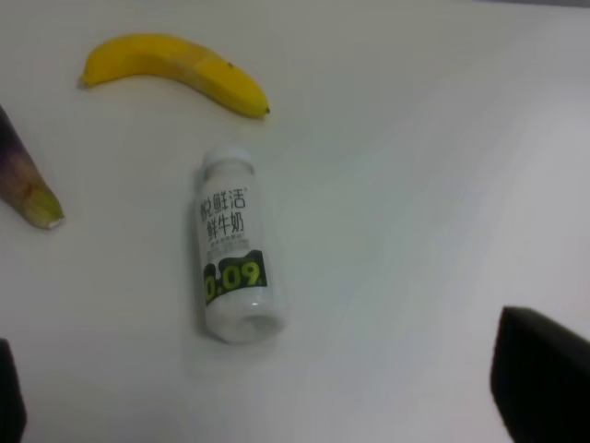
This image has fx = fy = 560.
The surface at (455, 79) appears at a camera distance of 0.539 meters.
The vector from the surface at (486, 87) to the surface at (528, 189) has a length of 0.121 meters.
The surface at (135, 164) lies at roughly 0.474 meters from the camera.
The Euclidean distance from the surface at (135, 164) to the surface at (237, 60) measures 0.153 meters.
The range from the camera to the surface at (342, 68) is 0.545 meters.
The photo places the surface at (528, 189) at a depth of 0.468 meters.
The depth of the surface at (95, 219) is 0.443 meters.
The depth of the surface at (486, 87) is 0.535 meters.
